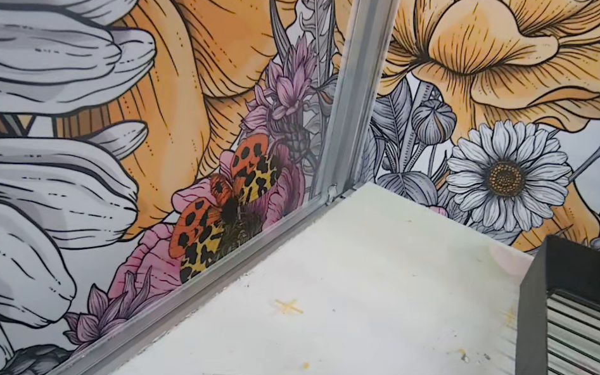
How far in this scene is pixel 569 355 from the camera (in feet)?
0.98

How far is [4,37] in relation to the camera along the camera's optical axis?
21.2 centimetres

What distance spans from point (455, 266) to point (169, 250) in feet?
0.86

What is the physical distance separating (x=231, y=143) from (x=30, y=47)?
0.556ft

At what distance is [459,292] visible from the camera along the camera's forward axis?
14.34 inches

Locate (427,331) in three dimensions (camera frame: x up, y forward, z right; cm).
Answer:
(-10.6, 31.6, 10.0)

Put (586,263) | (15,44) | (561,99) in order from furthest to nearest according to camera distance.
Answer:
(561,99), (586,263), (15,44)

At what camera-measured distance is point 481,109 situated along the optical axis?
1.506 ft

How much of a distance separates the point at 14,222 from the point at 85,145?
0.05 meters

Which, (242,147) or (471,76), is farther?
(471,76)

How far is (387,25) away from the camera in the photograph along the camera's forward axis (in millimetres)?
482

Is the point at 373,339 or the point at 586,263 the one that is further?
the point at 586,263

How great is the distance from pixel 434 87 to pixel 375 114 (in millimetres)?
79

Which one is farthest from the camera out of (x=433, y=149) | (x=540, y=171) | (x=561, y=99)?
(x=433, y=149)

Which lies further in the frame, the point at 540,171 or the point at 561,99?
the point at 540,171

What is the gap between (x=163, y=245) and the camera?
0.35 meters

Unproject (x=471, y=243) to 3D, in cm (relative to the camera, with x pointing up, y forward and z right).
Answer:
(-5.7, 44.1, 18.5)

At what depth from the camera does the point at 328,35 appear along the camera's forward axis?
0.45m

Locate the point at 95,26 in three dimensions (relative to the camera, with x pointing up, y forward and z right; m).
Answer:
(0.077, 0.245, -0.106)

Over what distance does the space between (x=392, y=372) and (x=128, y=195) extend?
0.695ft

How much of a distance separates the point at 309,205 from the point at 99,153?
297 mm

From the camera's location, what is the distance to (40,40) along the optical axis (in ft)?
0.74

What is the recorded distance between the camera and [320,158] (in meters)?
0.53
